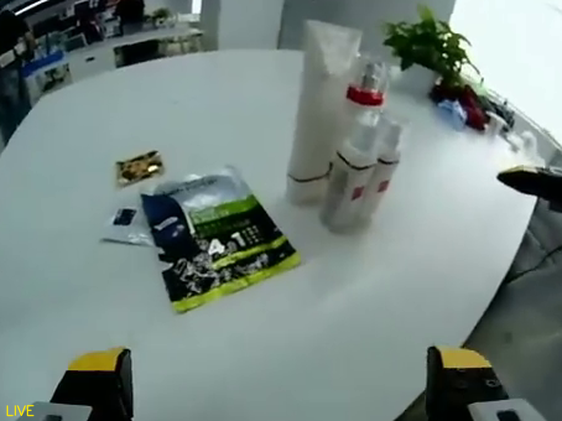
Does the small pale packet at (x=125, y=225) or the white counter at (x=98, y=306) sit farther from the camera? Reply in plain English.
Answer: Of the small pale packet at (x=125, y=225) and the white counter at (x=98, y=306), the one with the larger depth is the small pale packet.
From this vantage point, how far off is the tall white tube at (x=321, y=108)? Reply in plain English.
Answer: From the viewpoint of this photo, the tall white tube at (x=321, y=108) is 21.3 centimeters away.
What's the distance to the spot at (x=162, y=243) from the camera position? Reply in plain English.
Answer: The range from the camera to the spot at (x=162, y=243) is 22.3 centimeters.
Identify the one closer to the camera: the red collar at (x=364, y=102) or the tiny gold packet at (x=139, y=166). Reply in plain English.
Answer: Comparing the red collar at (x=364, y=102) and the tiny gold packet at (x=139, y=166), the smaller distance from the camera belongs to the red collar.
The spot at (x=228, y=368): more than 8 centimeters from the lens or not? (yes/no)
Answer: Yes
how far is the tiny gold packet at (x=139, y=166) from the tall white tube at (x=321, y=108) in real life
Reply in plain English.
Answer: Measured in 3D, the distance from the tall white tube at (x=321, y=108) to the tiny gold packet at (x=139, y=166) is 24.0 centimeters.
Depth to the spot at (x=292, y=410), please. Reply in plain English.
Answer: From the viewpoint of this photo, the spot at (x=292, y=410) is 14.0 centimeters away.
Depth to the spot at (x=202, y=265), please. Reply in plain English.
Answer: From where the picture was taken, the spot at (x=202, y=265) is about 21.3 centimeters away.
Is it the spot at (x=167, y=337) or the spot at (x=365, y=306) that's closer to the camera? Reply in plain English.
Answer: Of the spot at (x=365, y=306) and the spot at (x=167, y=337), the one nearer the lens is the spot at (x=167, y=337).
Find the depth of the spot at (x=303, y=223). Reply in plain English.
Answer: The scene depth at the spot at (x=303, y=223) is 26.8 centimeters.
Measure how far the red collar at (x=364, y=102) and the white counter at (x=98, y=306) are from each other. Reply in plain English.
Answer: The red collar at (x=364, y=102) and the white counter at (x=98, y=306) sit about 29.8 centimeters from each other.
